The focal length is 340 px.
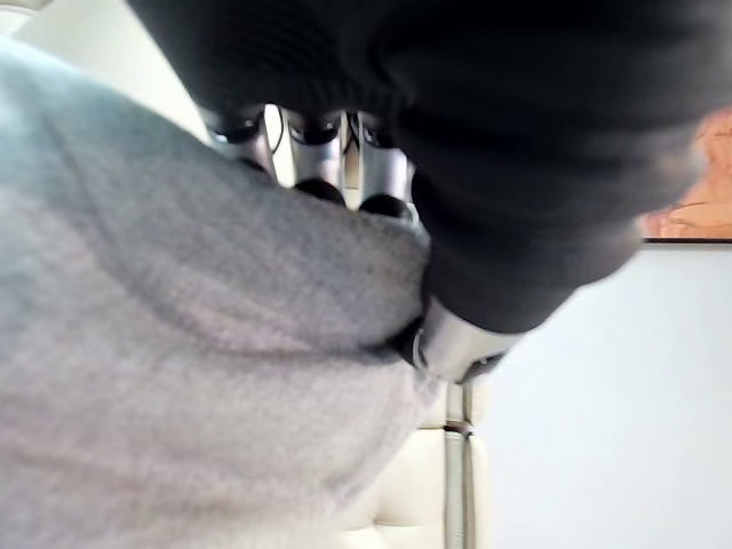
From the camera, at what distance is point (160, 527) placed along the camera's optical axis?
10.0 centimetres

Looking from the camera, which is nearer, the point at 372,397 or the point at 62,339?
the point at 62,339

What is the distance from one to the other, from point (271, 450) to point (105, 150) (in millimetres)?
88

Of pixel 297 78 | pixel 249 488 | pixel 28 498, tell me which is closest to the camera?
pixel 297 78

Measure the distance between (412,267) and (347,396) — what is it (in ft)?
0.143

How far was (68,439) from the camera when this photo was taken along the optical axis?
3.24 inches

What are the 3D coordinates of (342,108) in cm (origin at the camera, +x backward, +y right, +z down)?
(-6.4, -0.6, -3.3)

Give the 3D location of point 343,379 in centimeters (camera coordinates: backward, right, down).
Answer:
(-10.1, -0.9, 2.7)

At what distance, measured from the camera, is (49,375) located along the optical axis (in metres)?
0.079

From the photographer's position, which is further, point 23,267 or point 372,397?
point 372,397

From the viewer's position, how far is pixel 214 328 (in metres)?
0.090

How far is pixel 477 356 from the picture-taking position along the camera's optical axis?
86 mm

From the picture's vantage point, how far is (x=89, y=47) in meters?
0.255

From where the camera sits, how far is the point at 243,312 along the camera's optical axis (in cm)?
9.0

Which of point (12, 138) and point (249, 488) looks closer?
point (12, 138)

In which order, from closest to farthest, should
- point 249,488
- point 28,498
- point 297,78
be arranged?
point 297,78
point 28,498
point 249,488

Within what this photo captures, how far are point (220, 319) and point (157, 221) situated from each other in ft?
0.092

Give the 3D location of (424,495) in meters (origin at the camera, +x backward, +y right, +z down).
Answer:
(-0.759, 0.109, 0.463)

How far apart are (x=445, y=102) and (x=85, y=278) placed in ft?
0.289

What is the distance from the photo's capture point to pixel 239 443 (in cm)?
9.7

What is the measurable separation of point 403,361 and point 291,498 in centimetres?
5.7

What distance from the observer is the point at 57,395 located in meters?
0.080
